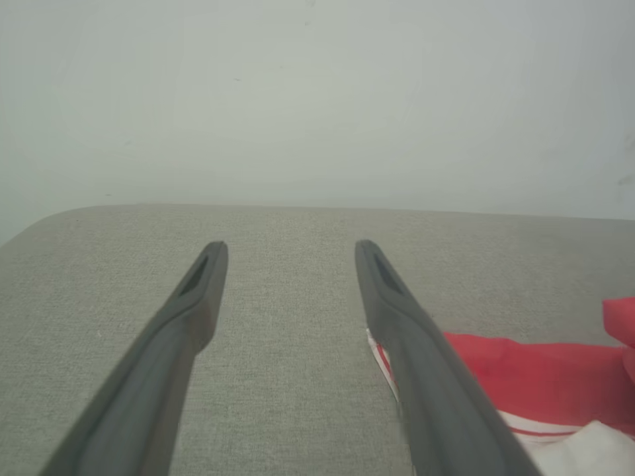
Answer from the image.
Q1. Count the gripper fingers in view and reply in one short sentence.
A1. There are two gripper fingers in view.

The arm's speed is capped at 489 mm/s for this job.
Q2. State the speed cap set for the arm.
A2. 489 mm/s

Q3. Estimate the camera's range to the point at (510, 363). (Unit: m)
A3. roughly 0.277 metres

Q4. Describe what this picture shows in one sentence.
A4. Two dark gripper fingers reach over a grey surface with a red and white cloth-like item at the lower right and a pale plain background behind.

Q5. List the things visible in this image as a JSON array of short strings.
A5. ["two dark gripper fingers", "grey fabric-like surface", "red and white cloth-like item", "pale plain wall"]

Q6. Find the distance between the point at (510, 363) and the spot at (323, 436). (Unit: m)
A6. roughly 0.168 metres

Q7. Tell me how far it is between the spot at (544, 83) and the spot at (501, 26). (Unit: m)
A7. roughly 0.141 metres

